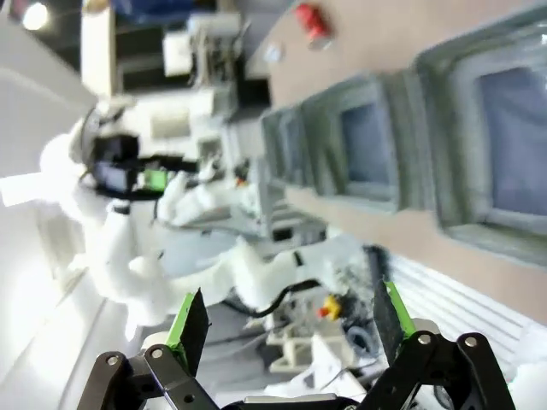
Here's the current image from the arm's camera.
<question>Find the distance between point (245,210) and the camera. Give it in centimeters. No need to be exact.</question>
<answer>Around 242cm.</answer>
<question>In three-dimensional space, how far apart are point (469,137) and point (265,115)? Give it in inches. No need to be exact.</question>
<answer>Around 29in.</answer>
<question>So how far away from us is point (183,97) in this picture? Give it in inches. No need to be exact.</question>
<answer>Around 223in.</answer>
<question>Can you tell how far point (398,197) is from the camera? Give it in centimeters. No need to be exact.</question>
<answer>Around 42cm.</answer>
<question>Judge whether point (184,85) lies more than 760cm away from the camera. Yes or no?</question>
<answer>No.</answer>
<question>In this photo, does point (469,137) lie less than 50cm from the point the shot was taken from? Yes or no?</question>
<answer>Yes.</answer>
